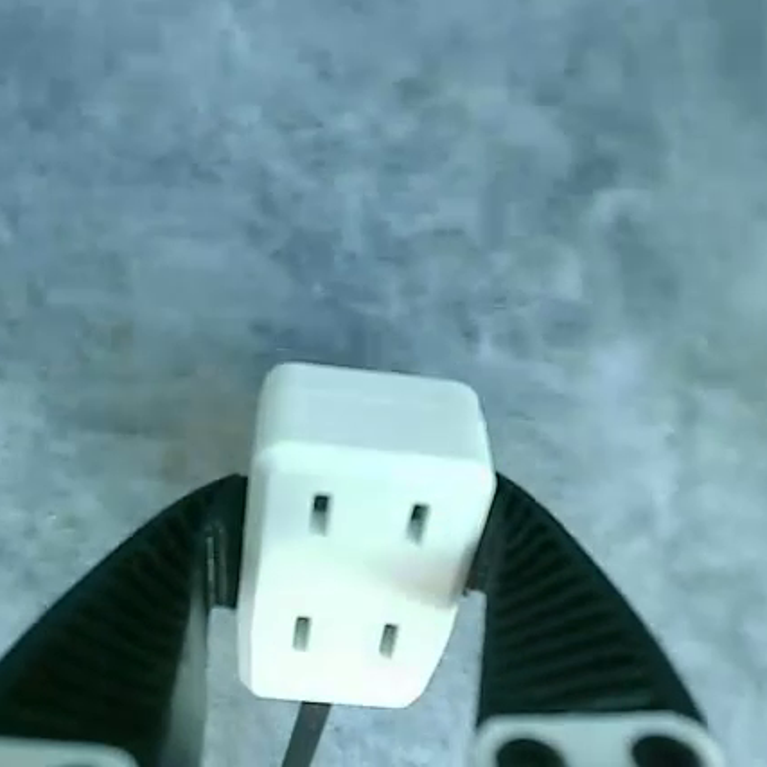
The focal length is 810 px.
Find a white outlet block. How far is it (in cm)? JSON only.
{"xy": [369, 500], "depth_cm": 10.8}
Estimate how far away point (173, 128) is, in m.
0.114
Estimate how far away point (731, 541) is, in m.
0.147
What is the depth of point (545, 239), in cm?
12.0
